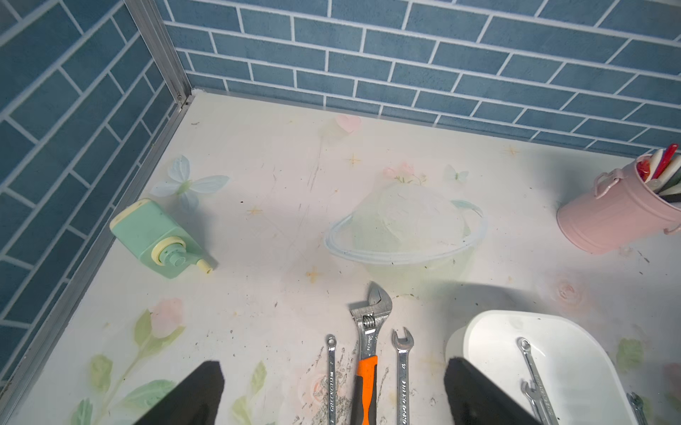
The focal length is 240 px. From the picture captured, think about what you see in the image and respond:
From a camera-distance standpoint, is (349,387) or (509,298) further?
(509,298)

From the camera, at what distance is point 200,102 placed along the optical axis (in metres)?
0.482

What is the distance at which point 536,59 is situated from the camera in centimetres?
40.8

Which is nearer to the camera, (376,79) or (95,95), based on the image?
(95,95)

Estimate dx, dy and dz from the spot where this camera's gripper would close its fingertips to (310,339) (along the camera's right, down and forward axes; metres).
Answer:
(-0.029, 0.084, 0.207)

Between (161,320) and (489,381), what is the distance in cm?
35.2

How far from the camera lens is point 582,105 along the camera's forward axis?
0.457 m

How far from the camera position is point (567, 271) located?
37.4 centimetres

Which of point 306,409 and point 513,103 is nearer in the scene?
point 306,409

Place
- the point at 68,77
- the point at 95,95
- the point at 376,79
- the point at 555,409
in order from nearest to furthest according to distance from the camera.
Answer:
the point at 555,409, the point at 68,77, the point at 95,95, the point at 376,79

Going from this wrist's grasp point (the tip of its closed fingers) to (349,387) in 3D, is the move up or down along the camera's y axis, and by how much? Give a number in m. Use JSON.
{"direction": "down", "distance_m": 0.128}

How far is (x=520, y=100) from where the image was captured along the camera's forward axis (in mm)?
466

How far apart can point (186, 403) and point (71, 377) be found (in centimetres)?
33.8

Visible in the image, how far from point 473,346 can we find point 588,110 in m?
0.499

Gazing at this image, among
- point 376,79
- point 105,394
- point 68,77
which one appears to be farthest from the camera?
point 376,79

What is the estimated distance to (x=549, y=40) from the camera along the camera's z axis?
384 millimetres

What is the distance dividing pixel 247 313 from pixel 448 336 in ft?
0.873

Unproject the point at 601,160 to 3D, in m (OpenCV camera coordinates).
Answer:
(0.557, -0.130, 0.496)

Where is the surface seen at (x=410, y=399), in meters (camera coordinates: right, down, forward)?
(0.091, 0.192, 0.282)

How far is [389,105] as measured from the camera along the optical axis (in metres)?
0.511

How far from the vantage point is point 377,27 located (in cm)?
40.1

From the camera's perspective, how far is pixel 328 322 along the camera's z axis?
0.313m

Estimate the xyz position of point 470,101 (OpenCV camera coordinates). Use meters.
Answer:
(0.278, -0.237, 0.481)

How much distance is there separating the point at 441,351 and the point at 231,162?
0.423 m

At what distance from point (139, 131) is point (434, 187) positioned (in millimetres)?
554

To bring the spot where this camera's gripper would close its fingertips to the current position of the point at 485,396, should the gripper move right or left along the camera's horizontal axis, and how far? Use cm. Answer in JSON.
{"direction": "right", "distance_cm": 4.4}

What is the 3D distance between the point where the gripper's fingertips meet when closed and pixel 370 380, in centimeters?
21.8
